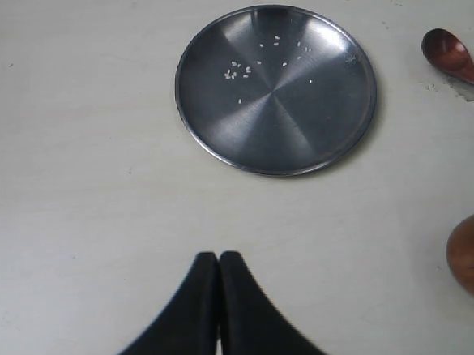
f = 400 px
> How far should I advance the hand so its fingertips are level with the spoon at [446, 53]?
approximately 348 millimetres
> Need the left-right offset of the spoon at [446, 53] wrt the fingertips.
right 247 millimetres
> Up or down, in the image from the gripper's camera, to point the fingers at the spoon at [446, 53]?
up
